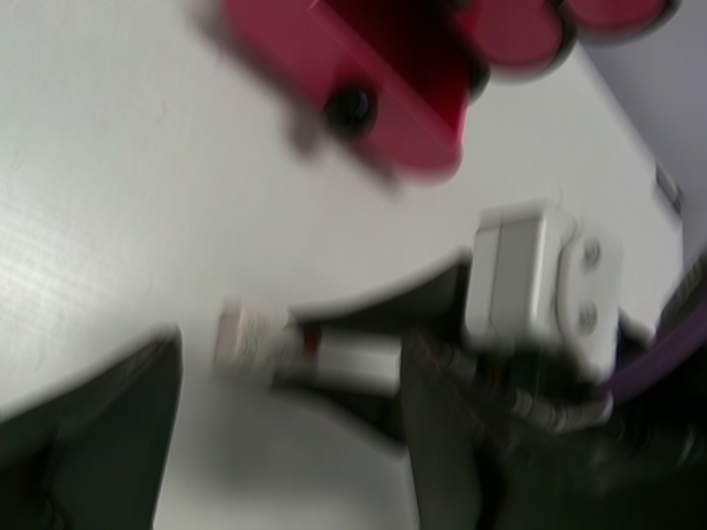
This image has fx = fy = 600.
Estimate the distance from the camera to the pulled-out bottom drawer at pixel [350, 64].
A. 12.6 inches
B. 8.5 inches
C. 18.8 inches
A.
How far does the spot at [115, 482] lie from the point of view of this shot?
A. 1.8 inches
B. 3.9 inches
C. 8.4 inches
B.
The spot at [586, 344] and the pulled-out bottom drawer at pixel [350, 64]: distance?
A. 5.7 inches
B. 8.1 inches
B.
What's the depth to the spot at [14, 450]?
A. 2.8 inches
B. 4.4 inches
A.
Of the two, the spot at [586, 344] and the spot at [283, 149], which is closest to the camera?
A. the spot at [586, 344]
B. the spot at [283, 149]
A.
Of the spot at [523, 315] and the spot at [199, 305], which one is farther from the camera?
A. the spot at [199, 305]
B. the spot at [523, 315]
A.
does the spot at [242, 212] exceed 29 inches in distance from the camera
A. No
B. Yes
A.
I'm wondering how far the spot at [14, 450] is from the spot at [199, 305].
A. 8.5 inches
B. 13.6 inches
A.
